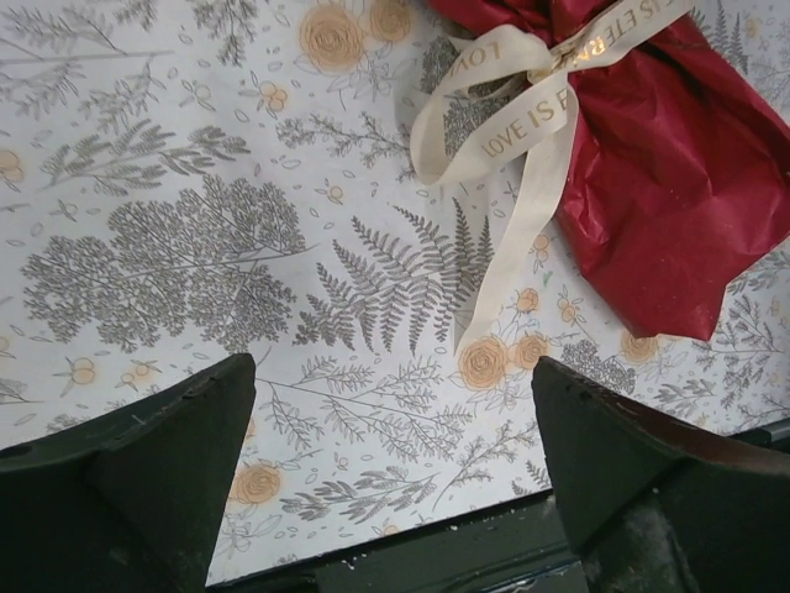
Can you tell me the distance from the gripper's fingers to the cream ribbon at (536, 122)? 6.3 inches
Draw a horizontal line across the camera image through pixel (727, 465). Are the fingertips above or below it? above
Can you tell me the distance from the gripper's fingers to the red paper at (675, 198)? 8.9 inches
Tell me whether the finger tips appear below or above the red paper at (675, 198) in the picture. below
